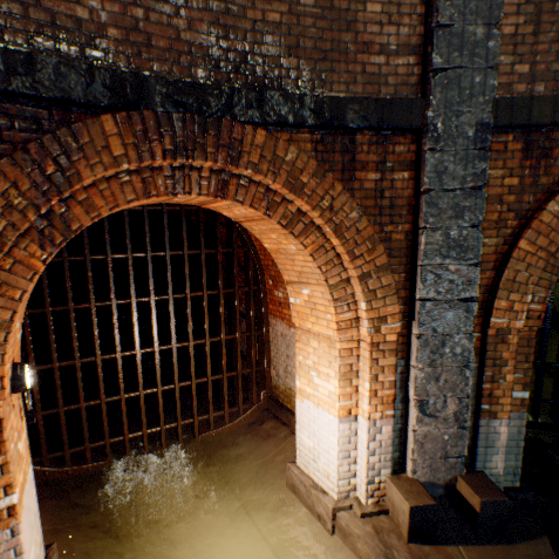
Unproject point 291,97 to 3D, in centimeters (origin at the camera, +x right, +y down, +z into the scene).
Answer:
(9, -169, 365)

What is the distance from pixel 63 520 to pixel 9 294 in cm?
373

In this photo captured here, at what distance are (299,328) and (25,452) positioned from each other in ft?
10.8

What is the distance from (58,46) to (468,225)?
407cm

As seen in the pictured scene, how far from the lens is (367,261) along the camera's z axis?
4093 mm

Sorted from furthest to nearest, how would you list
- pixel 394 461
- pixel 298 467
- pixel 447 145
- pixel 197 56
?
1. pixel 298 467
2. pixel 394 461
3. pixel 447 145
4. pixel 197 56

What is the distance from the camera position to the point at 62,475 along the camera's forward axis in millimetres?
5380

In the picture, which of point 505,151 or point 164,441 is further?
point 164,441

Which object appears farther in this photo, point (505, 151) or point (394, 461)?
point (394, 461)

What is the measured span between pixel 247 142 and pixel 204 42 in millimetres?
902

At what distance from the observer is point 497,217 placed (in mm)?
4437

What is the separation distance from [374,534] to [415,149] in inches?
167

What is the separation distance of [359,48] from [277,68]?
0.90 metres

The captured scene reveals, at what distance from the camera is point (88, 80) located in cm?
277

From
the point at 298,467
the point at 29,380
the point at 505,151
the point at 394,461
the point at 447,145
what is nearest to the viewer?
the point at 29,380

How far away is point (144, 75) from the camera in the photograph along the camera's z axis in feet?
9.87

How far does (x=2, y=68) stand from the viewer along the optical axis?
7.99 ft

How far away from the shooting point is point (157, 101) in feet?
10.1

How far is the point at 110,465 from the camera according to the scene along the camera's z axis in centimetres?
576

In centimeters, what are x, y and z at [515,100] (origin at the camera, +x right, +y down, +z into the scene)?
(238, -182, 419)

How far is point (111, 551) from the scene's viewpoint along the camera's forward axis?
165 inches

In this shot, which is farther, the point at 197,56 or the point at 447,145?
the point at 447,145

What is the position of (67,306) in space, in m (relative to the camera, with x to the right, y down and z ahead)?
(-3.18, 0.41, 5.32)
